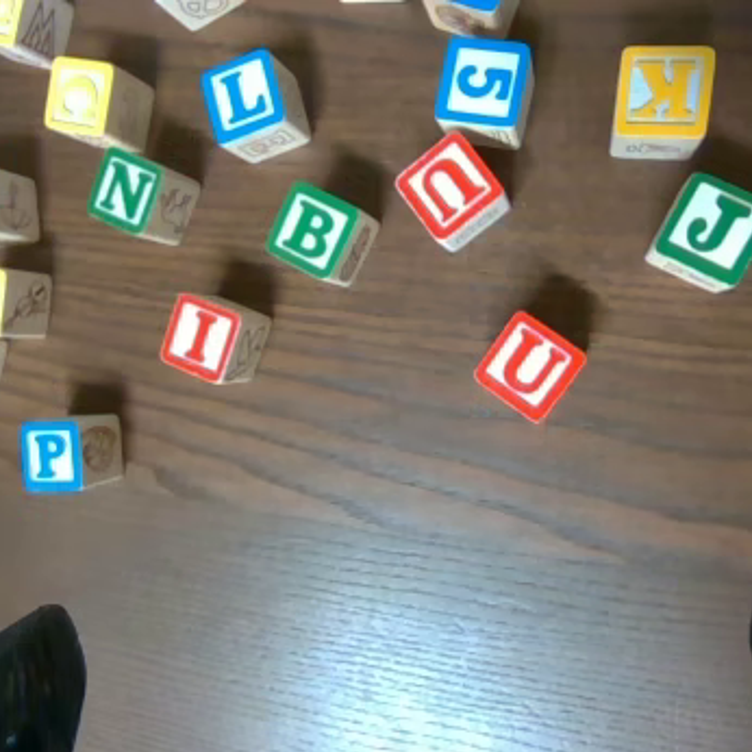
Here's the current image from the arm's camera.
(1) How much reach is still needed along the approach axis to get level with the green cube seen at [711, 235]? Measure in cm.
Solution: 16.4 centimetres.
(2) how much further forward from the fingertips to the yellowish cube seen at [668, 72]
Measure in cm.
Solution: 18.7 centimetres.
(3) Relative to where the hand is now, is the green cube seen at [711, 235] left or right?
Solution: Right.
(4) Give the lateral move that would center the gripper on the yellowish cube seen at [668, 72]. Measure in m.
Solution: Right: 0.091 metres.
